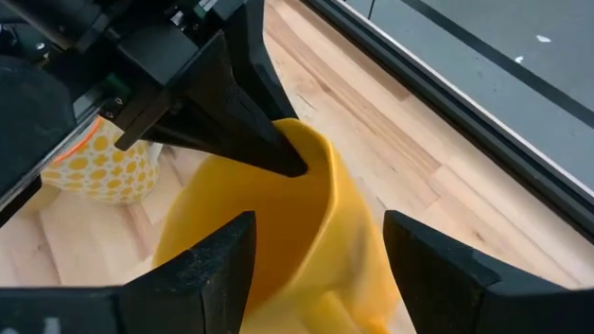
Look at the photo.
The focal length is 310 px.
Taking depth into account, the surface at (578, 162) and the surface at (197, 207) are 148.9 cm apart.
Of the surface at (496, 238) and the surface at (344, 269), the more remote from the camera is the surface at (496, 238).
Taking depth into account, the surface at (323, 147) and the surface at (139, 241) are 24.0 cm apart.
